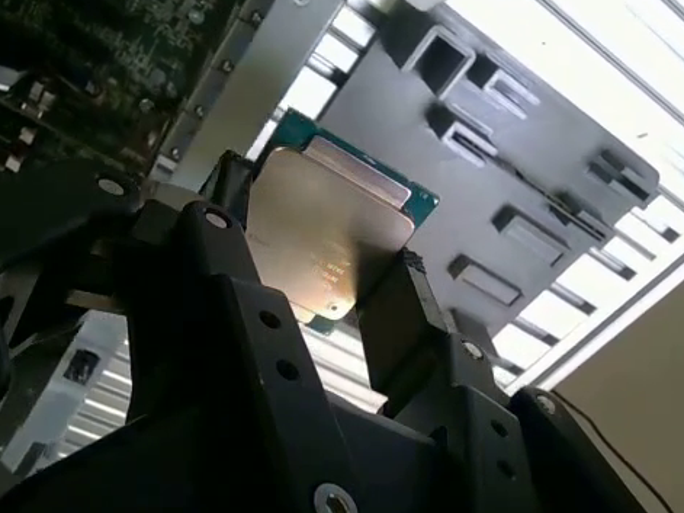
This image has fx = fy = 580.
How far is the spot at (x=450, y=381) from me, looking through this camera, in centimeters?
around 10.8 cm
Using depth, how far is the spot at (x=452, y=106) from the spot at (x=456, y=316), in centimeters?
around 16.3 cm
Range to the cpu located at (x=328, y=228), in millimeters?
around 140 mm
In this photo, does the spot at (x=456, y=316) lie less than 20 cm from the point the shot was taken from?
no
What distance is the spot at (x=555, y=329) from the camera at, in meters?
around 0.479 m
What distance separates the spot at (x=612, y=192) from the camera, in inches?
around 15.8 in
